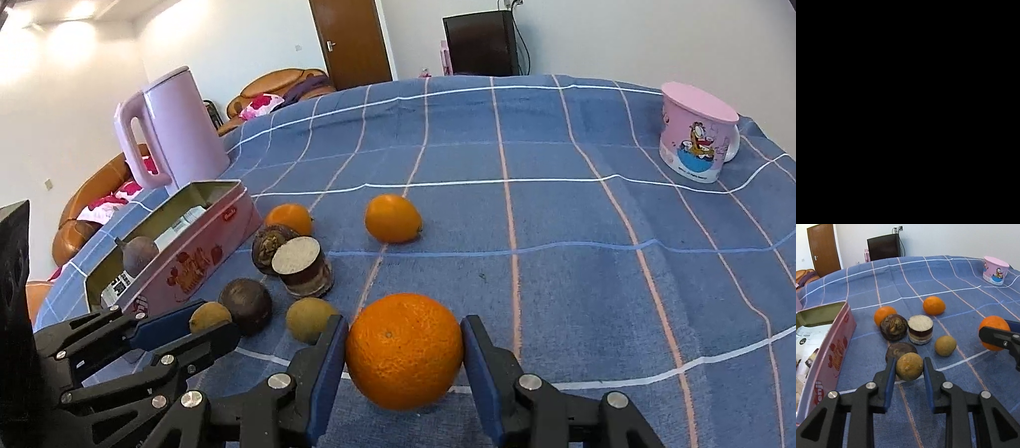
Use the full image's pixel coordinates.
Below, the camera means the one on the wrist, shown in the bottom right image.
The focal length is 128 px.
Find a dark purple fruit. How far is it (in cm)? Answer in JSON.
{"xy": [899, 351], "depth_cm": 14.0}
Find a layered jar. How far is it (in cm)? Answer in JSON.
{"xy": [920, 332], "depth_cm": 15.9}
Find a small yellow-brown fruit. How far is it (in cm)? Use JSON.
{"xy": [909, 366], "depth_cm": 10.6}
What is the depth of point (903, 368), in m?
0.106
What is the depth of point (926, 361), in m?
0.110
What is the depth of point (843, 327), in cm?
17.2
